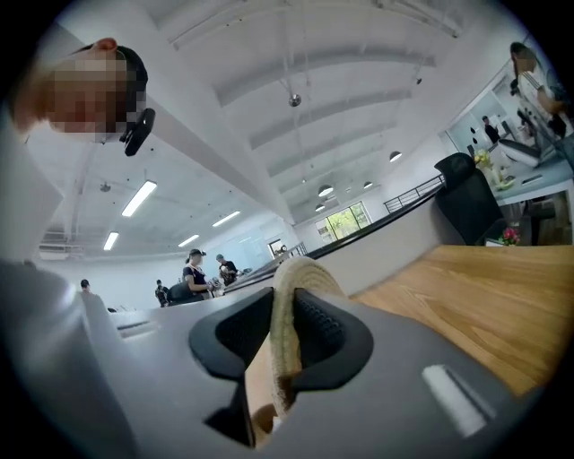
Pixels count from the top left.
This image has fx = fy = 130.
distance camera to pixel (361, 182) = 638.7 centimeters
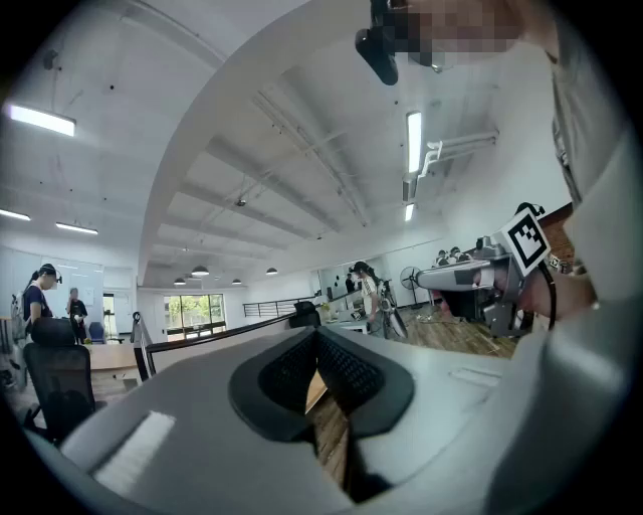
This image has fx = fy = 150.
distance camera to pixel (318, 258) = 683.0 centimeters
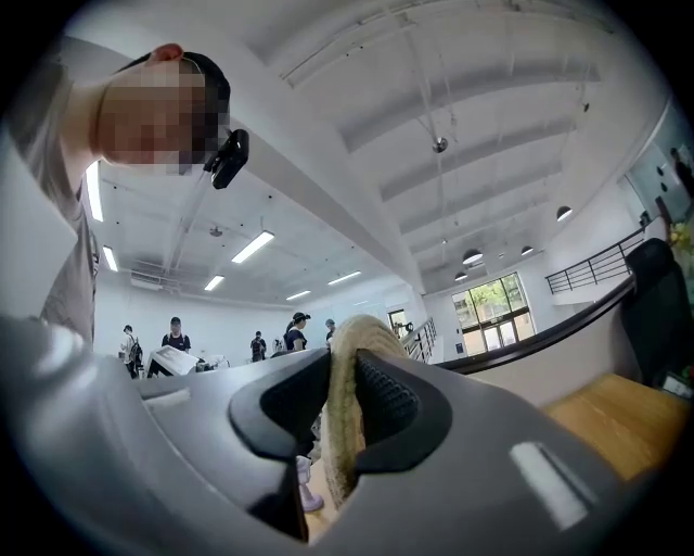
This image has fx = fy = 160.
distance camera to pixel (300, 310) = 699.8 centimeters
